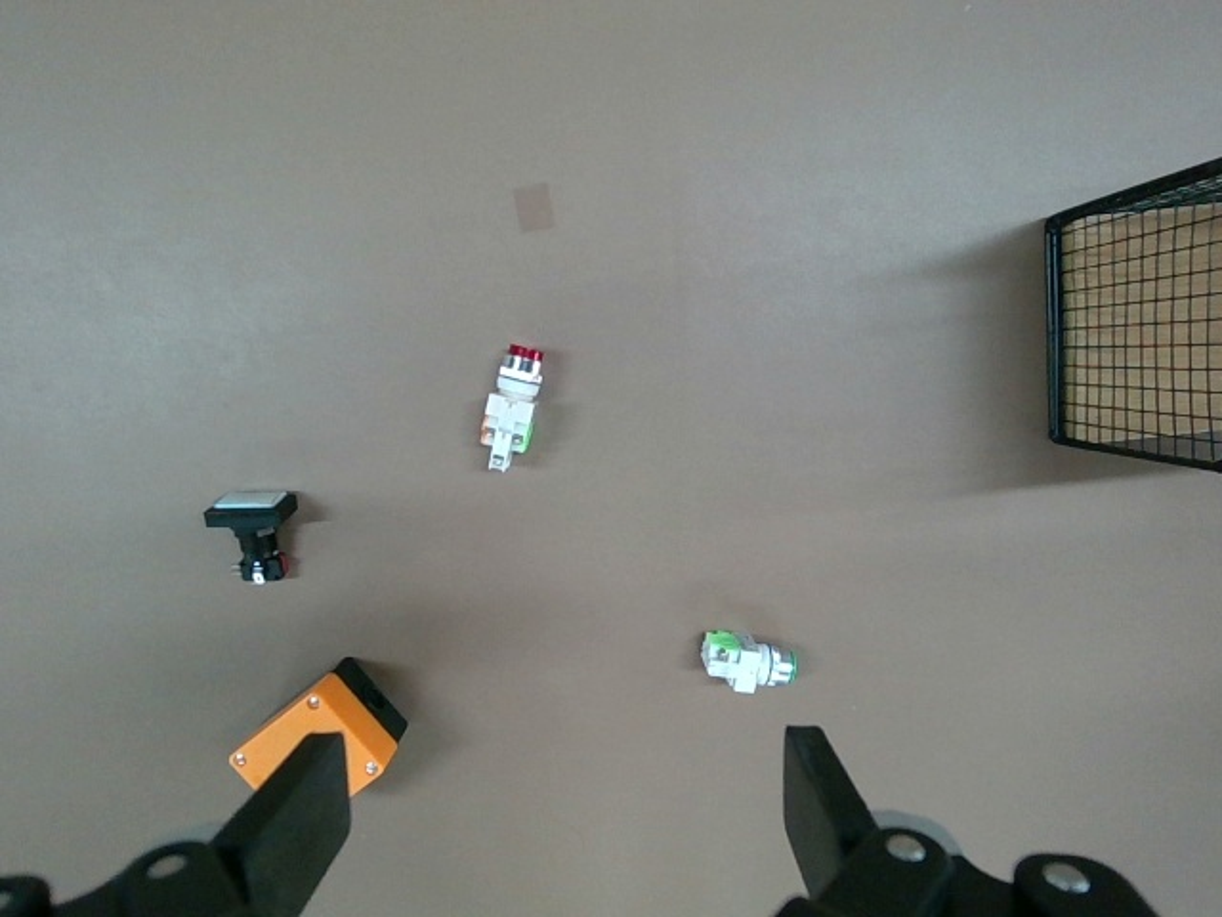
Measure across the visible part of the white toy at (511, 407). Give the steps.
True size ≈ 8.2 cm
Opposite edges: (499, 470), (523, 349)
Apparent size = √((523 - 499)² + (470 - 349)²) = 123 px
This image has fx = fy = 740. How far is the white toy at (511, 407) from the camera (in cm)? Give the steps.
Depth = focal length · true size / apparent size = 740 · 8.2 / 123 = 49.3 cm
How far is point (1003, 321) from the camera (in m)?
0.505
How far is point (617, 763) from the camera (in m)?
0.547
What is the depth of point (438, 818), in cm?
55.1
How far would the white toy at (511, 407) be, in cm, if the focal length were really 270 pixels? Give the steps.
Depth = focal length · true size / apparent size = 270 · 8.2 / 123 = 18.0 cm
